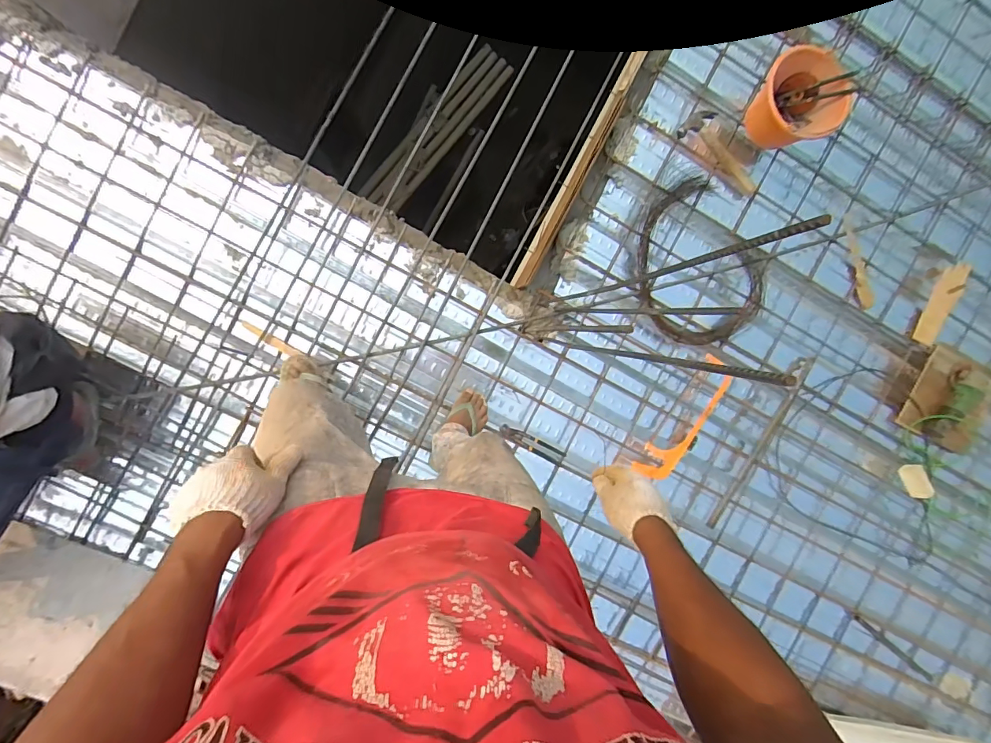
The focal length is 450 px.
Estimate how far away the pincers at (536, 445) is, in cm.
141.3
